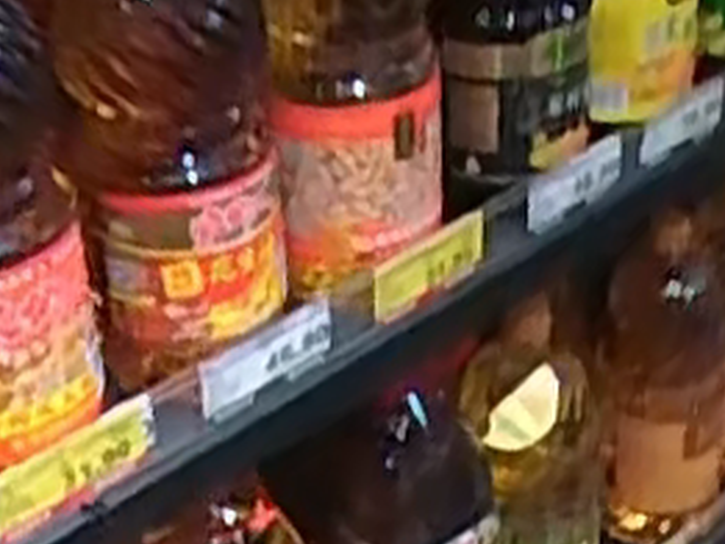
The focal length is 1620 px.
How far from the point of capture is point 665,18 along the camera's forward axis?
105.3cm

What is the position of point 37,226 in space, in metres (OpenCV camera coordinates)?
(-0.152, -0.021, 0.762)

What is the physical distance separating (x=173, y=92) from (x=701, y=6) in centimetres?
47.0

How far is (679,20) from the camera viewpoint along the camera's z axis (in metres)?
1.074

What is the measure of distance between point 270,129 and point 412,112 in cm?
8.1

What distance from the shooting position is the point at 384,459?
1102mm

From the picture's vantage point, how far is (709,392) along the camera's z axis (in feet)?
4.300

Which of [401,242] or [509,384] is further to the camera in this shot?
[509,384]

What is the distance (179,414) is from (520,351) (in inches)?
15.46

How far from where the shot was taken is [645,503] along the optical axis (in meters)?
1.331

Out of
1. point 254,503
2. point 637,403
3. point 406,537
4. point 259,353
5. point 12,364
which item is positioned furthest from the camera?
point 637,403

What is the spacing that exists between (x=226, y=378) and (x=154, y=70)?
0.178 metres

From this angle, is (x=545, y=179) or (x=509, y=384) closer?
(x=545, y=179)

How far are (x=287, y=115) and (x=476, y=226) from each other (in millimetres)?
147

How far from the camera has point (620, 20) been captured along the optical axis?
3.335 ft

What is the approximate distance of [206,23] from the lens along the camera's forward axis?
76.5cm

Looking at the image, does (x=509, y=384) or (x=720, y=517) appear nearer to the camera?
(x=509, y=384)

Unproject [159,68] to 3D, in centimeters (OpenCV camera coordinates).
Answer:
(-9.3, -9.4, 74.7)

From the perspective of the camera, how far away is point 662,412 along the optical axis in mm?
1287

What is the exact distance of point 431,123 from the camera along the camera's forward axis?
2.898 ft

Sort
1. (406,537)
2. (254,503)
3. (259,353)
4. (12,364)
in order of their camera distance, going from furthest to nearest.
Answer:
(406,537)
(254,503)
(259,353)
(12,364)

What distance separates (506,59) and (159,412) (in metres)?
0.307

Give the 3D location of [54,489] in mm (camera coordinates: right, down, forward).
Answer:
(-148, 105, 776)
